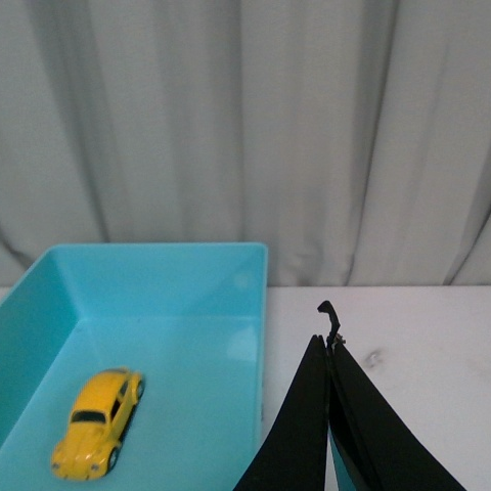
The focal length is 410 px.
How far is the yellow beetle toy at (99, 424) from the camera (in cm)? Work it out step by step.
Actual size ≈ 4.6 cm
Opposite edges: (71, 412), (122, 435)
Apparent size = √((122 - 71)² + (435 - 412)²) = 56 px
Depth = focal length × actual size / apparent size = 410 × 4.6 / 56 = 33.7 cm
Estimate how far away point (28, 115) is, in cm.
38.7
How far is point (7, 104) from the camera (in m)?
0.38
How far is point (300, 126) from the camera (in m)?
0.41
